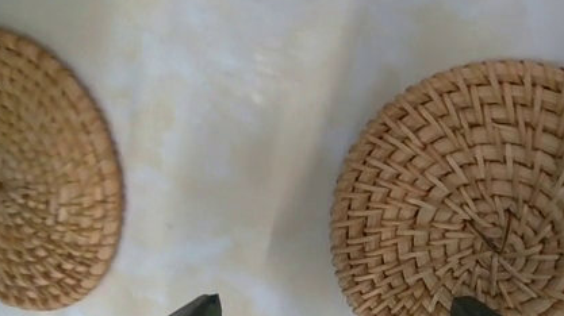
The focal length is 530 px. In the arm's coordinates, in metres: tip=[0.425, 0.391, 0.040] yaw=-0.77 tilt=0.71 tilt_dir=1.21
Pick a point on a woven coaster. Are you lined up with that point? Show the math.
Woven coaster: at (513, 185)
Where the gripper would land if lowered vertically: (349, 282)
Offset right in the image ≈ 0.044 m
Offset up in the image ≈ 0.032 m
Image right, in the arm's axes = (cos(yaw), sin(yaw)) = (cos(-0.77), sin(-0.77)) = (0.718, -0.696)
Image up, in the arm's axes = (-sin(yaw), cos(yaw)) = (0.696, 0.718)
Move = offset right × image right + offset up × image up = 0.044 × (0.718, -0.696) + 0.032 × (0.696, 0.718) = (0.054, -0.008) m
New position = tip + move = (0.425, 0.391) + (0.054, -0.008) = (0.479, 0.383) m
Distance to move = √(0.054² + (-0.008)²) = 0.055 m
Lined up (within 0.02 m)? 0.055 ≥ 0.02, so no
